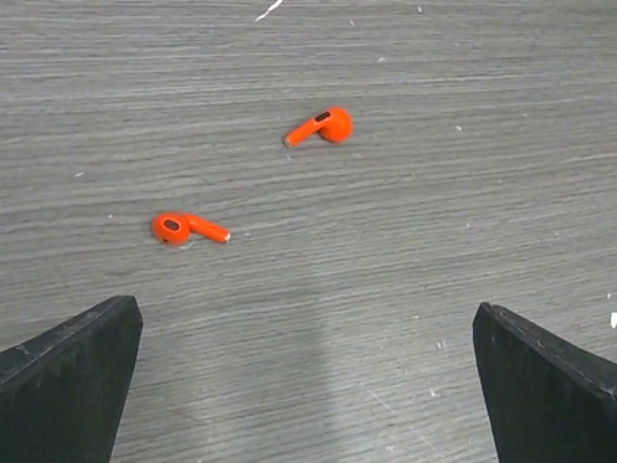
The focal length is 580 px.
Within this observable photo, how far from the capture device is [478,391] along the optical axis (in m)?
0.27

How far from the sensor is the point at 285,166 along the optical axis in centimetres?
26.9

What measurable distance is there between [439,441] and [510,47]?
0.22m

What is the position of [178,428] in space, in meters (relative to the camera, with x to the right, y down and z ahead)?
(-0.052, 0.078, 0.227)

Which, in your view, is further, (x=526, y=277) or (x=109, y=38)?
(x=526, y=277)

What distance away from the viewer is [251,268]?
0.25 metres

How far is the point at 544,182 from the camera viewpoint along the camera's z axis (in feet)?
1.01

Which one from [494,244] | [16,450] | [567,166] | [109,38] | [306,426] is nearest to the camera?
[16,450]

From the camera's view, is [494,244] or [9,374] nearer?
[9,374]

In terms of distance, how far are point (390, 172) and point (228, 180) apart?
0.262 ft

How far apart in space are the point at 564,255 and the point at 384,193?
105 millimetres

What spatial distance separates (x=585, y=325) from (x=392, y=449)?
12.4cm

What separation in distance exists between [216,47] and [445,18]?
0.13 metres

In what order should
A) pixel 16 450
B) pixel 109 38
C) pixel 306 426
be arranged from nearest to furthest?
1. pixel 16 450
2. pixel 306 426
3. pixel 109 38

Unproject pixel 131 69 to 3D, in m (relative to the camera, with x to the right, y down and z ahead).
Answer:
(-0.080, -0.072, 0.261)

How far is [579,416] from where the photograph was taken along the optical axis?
0.300ft

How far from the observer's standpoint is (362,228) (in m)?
0.27

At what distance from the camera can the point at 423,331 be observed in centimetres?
26.7

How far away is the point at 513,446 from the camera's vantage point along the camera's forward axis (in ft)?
0.39

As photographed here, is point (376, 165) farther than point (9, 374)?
Yes

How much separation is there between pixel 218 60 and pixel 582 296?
0.718 ft

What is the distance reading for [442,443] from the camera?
0.26 meters

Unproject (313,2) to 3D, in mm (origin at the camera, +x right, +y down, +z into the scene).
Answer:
(3, -117, 297)
